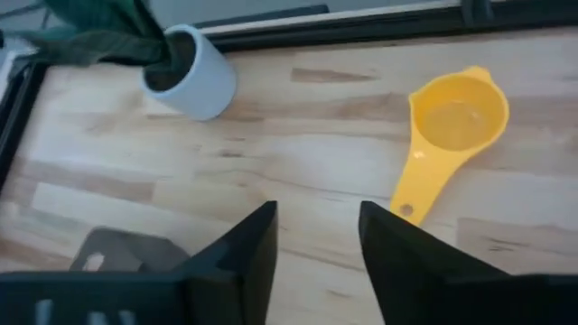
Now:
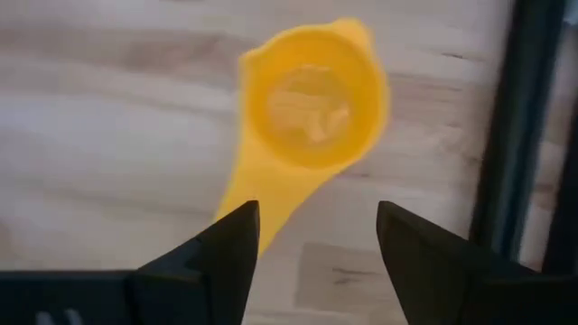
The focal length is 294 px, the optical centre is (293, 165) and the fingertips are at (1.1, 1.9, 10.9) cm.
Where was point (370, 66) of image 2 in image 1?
[493, 89]
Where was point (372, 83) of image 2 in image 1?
[497, 98]
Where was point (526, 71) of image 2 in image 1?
out of view
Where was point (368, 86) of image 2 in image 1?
[495, 101]
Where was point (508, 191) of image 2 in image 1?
out of view
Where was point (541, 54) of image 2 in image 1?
out of view
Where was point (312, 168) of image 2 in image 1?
[457, 150]
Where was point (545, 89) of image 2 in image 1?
out of view
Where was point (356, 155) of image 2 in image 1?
[488, 141]
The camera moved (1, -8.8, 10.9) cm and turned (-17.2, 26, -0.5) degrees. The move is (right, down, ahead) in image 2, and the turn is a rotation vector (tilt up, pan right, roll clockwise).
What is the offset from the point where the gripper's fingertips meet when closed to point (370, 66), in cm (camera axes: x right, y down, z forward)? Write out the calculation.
Same point in image 1: (493, 89)
Lens distortion: small
Corrected for the turn = (493, 89) rotated by (17.2, -26, 0.5) degrees = (348, 8)
Parallax in y = 8 - 66 = -58 px
Pixels from centre = 8 - 165 = -157 px
Depth = (focal length * move down - pixels from centre * move ahead) / parallax = (294 * (-8.8) - (-157) * 10.9) / (-58) = (-2587.2 - (-1711.3)) / (-58) = -875.9 / (-58) = 15.1 cm
Right of the camera = (x - centre x) * depth / focal length = (370 - 293) * 15.1 / 294 = 4.0 cm
Down from the camera = (y - centre y) * depth / focal length = (66 - 165) * 15.1 / 294 = -5.1 cm
From the fingertips = (right, down, depth) - fingertips = (4.0, -5.1, 15.1) - (1.1, 1.9, 10.9) = (2.9, -7.0, 4.2) cm
Would the fingertips close on that exact spot? no
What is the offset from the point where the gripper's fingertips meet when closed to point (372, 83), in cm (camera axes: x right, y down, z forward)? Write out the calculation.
Same point in image 1: (497, 98)
Lens distortion: small
Corrected for the turn = (497, 98) rotated by (17.2, -26, 0.5) degrees = (350, 18)
Parallax in y = 18 - 83 = -65 px
Pixels from centre = 18 - 165 = -147 px
Depth = (focal length * move down - pixels from centre * move ahead) / parallax = (294 * (-8.8) - (-147) * 10.9) / (-65) = (-2587.2 - (-1602.3)) / (-65) = -984.9 / (-65) = 15.2 cm
Right of the camera = (x - centre x) * depth / focal length = (372 - 293) * 15.2 / 294 = 4.1 cm
Down from the camera = (y - centre y) * depth / focal length = (83 - 165) * 15.2 / 294 = -4.2 cm
From the fingertips = (right, down, depth) - fingertips = (4.1, -4.2, 15.2) - (1.1, 1.9, 10.9) = (3.0, -6.1, 4.3) cm
Would the fingertips close on that exact spot? no
